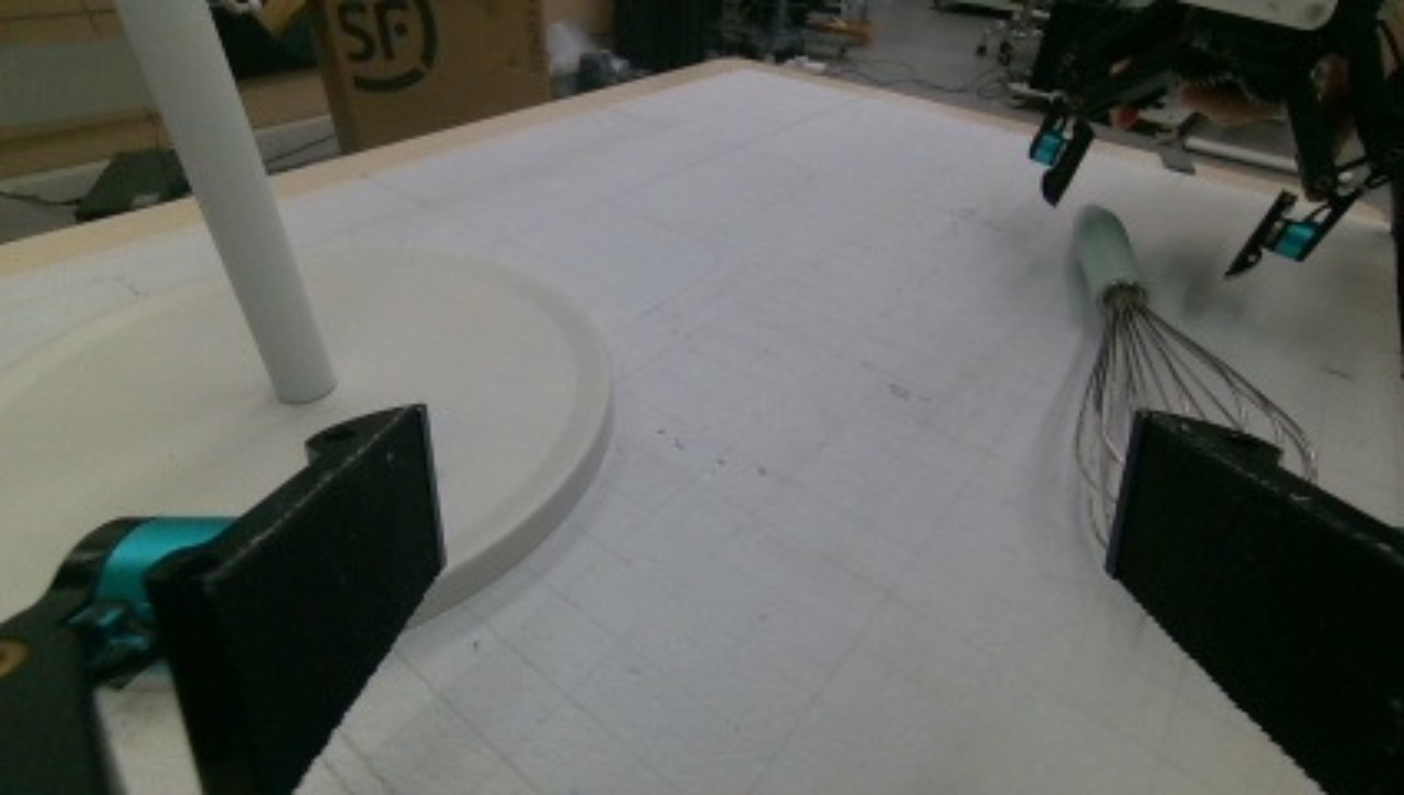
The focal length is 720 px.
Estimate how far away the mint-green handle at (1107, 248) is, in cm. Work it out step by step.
Actual size ≈ 2.4 cm
Opposite edges: (1077, 260), (1126, 241)
Size in pixels = √((1126 - 1077)² + (260 - 241)²) = 53 px
Depth = focal length · actual size / size in pixels = 720 · 2.4 / 53 = 32.6 cm
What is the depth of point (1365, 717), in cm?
6.2
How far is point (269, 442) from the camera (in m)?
0.224
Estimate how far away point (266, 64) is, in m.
2.373
